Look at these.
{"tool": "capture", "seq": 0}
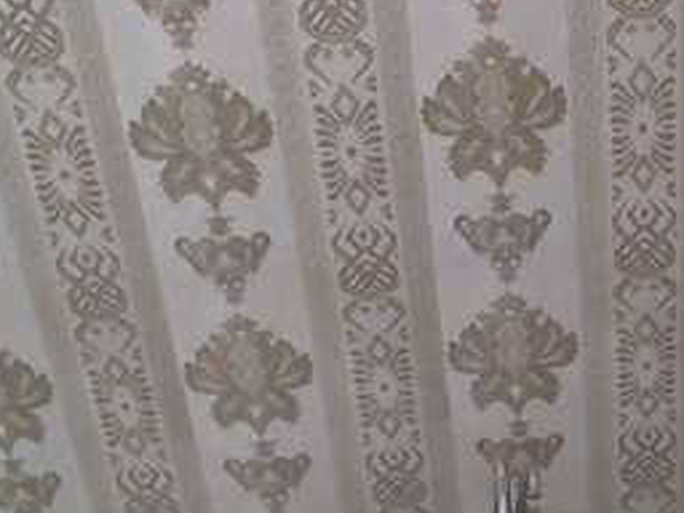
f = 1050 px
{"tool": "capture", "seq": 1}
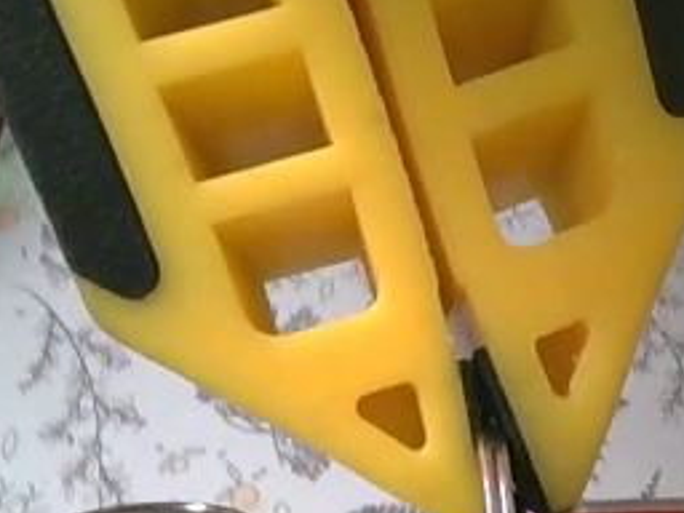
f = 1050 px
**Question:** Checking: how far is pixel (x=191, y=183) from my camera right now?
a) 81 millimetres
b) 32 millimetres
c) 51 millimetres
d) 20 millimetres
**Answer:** a

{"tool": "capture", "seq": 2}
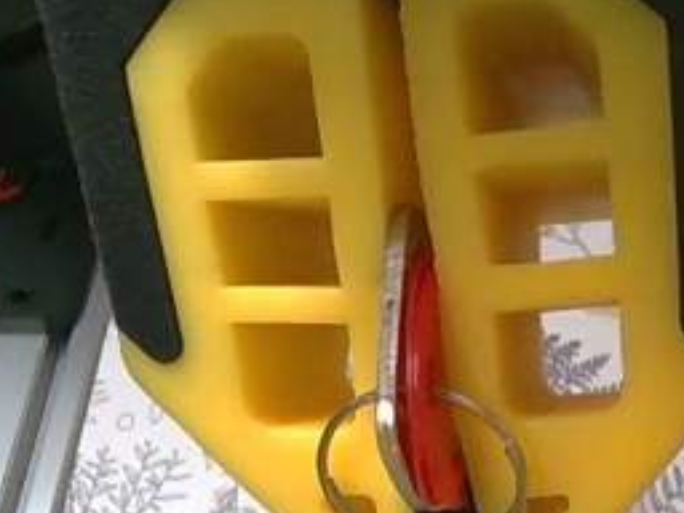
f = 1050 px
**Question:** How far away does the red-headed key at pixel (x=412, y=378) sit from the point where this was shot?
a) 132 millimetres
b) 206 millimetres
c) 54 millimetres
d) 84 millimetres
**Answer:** d

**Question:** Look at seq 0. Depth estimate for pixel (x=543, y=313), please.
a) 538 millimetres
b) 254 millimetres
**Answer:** a

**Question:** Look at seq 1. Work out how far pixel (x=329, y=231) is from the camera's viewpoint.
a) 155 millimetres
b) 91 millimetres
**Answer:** b

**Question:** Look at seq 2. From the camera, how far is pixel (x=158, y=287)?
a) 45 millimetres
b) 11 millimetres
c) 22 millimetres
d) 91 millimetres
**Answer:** d

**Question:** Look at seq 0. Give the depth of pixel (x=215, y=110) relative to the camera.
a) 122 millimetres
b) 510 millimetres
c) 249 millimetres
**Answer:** b

